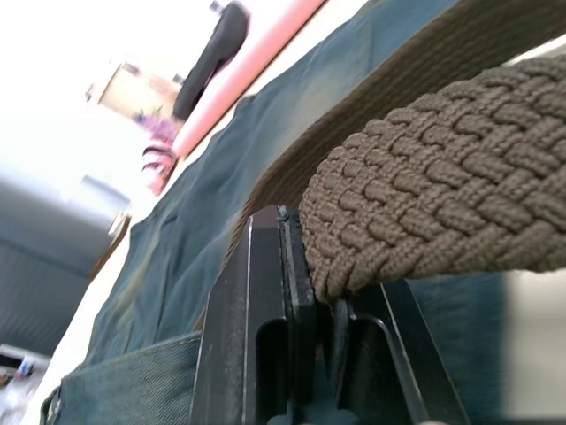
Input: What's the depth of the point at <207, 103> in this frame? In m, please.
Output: It's about 0.539m away.
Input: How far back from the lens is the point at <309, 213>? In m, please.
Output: Close to 0.070m.
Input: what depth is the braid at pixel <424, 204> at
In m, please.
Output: 0.054m from the camera.
